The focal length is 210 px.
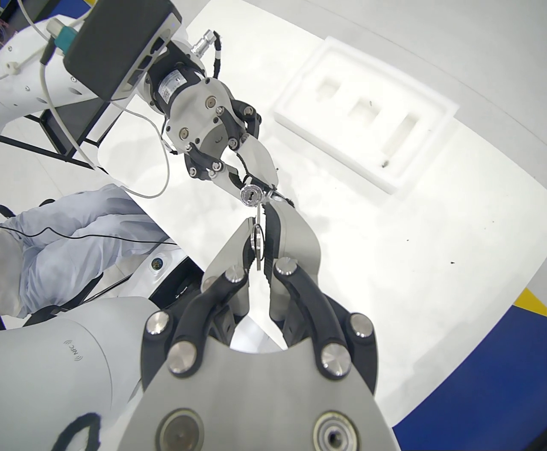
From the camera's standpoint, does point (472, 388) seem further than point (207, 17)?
No

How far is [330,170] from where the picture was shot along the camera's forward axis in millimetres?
441

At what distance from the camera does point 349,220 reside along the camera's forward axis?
0.43m

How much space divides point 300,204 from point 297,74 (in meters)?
0.30

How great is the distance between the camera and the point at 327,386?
0.05 metres

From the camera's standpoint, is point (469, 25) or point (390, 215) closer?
point (390, 215)

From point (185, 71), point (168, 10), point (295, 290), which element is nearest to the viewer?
point (295, 290)

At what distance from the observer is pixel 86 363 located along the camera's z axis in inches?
11.35

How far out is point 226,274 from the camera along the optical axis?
0.274 ft

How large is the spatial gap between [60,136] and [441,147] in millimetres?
1351

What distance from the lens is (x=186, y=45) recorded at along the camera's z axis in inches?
8.25

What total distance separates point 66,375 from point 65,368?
0.033 ft

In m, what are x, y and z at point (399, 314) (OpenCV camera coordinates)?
(0.266, 0.197, 0.393)

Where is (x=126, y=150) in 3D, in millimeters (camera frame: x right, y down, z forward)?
(-383, -178, 543)

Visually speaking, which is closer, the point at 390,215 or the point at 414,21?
the point at 390,215

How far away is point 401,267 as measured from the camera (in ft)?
1.31

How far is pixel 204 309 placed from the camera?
7.0cm

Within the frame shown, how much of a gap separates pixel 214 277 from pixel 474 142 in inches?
22.35

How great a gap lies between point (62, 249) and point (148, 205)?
0.41m

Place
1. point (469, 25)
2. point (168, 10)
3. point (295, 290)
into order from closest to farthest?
point (295, 290), point (168, 10), point (469, 25)

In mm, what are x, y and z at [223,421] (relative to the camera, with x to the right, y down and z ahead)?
(-10, 49, 46)

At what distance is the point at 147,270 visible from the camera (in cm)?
79.2

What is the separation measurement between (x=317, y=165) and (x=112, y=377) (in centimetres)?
54.1
